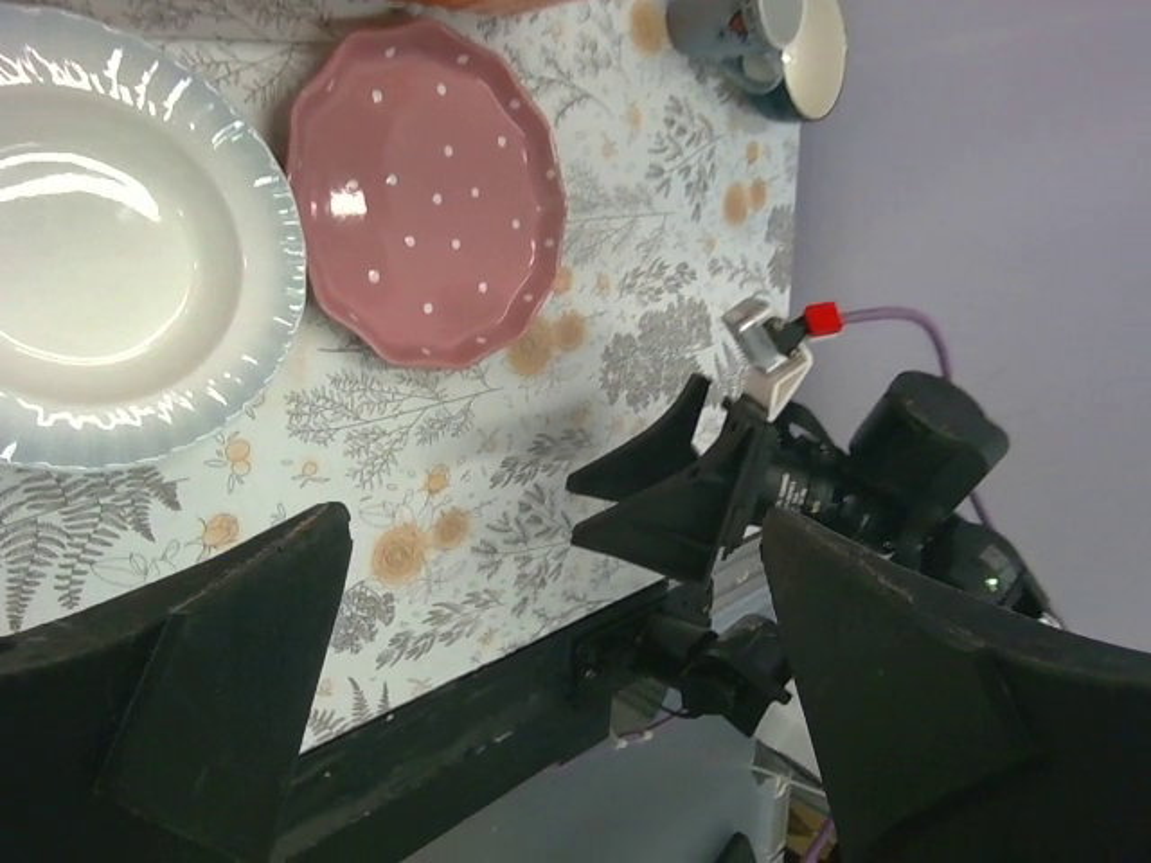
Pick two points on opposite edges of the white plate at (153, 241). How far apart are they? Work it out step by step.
Actual size ~ 17.4 cm
Opposite edges: (152, 45), (152, 457)
Apparent size = 457 - 45 = 412 px
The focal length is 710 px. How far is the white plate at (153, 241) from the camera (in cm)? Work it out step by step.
Distance = focal length * actual size / apparent size = 710 * 17.4 / 412 = 30.0 cm
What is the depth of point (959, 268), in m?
0.672
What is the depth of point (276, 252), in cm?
34.0
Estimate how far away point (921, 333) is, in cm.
70.7
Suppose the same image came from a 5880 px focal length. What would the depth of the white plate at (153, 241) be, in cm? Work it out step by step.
Distance = focal length * actual size / apparent size = 5880 * 17.4 / 412 = 248.3 cm
